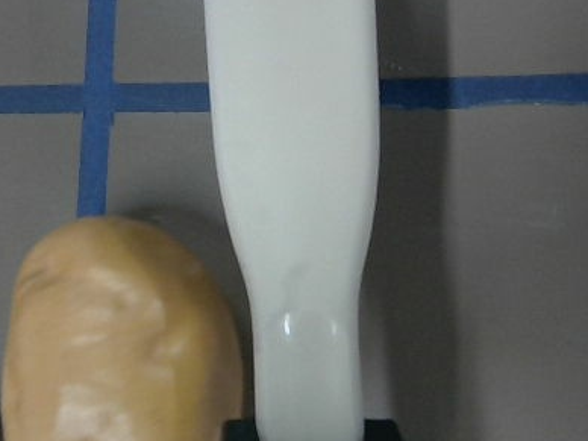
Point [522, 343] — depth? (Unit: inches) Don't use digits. eight inches
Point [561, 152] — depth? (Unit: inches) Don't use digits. eight inches
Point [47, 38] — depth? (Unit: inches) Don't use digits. nine inches
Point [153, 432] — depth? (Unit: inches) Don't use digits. seven inches
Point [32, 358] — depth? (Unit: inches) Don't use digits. seven inches
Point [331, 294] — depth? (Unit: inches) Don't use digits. six inches
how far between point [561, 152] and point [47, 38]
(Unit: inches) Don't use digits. seven inches
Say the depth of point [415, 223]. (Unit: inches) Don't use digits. eight inches
